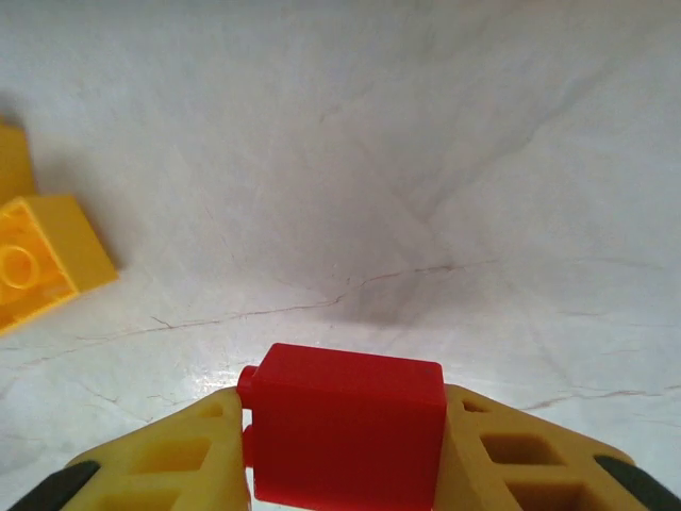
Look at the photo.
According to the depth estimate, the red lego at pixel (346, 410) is 8.0cm from the camera.
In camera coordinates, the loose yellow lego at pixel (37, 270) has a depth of 12.3cm.
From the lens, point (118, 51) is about 12.9cm away.
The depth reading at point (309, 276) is 13.5cm.
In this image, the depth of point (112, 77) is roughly 13.1cm.
